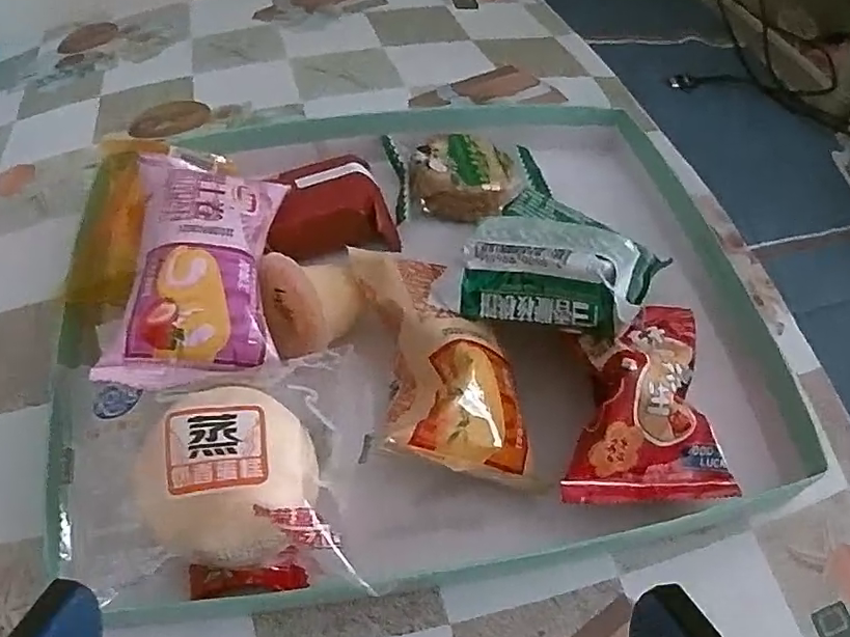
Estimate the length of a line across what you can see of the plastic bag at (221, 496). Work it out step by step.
True size ~ 5.8 cm
Edges: (215, 378), (226, 572)
Size in the image = sqrt((226 - 215)**2 + (572 - 378)**2) = 194 px
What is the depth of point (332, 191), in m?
0.279
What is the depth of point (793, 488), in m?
0.202
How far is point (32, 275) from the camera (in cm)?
29.9
